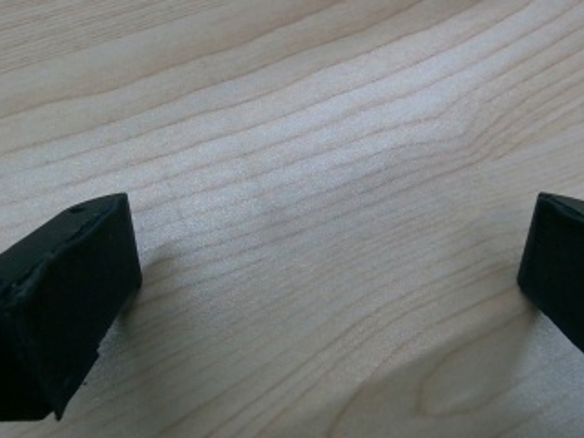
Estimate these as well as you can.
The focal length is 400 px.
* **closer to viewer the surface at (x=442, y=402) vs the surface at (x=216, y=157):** surface at (x=442, y=402)
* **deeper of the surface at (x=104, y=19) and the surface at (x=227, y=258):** surface at (x=104, y=19)
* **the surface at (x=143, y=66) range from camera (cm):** 12.7
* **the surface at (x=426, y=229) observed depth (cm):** 10.6
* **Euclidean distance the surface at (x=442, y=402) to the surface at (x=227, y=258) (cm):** 6.2
